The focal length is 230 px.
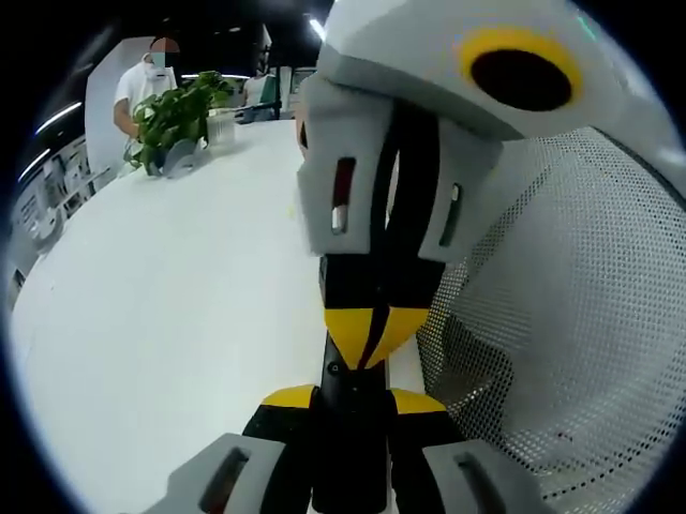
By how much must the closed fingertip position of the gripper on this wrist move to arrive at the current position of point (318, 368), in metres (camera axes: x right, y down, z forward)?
(-0.020, 0.007, 0.008)

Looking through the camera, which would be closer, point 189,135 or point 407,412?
point 407,412

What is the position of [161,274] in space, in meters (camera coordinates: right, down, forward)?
(-0.199, -0.002, 0.169)

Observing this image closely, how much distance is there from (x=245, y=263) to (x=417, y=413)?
0.606ft

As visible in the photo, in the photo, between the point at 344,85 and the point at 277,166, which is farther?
the point at 277,166

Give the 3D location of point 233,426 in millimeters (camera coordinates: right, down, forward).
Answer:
(-71, 87, 96)

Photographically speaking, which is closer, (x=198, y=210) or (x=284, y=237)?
(x=284, y=237)

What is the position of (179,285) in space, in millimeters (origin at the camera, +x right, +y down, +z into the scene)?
(-162, 8, 164)

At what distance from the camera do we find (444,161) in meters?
0.07

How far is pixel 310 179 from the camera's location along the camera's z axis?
6.6 cm

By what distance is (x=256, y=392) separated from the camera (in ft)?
0.38

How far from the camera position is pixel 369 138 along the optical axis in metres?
0.06

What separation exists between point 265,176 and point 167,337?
0.33 m

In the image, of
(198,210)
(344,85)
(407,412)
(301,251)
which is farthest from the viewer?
(198,210)

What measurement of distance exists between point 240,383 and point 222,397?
0.053 ft

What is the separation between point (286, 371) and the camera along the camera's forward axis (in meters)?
0.13

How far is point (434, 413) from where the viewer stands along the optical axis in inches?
2.86

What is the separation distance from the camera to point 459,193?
0.268ft

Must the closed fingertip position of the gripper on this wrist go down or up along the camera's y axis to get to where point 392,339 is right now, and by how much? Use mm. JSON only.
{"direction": "up", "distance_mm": 20}

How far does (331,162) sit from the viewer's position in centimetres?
6.5

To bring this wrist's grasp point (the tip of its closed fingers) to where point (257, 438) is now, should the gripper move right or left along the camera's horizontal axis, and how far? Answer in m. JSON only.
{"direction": "left", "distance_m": 0.029}

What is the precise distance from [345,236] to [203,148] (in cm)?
69.3

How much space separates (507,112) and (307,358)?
16.0cm

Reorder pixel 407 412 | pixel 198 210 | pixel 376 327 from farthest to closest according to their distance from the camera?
pixel 198 210
pixel 376 327
pixel 407 412

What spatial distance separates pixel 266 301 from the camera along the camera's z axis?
166mm

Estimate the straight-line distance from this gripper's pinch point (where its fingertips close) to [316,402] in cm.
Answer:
3.6

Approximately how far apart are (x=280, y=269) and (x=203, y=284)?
0.07 meters
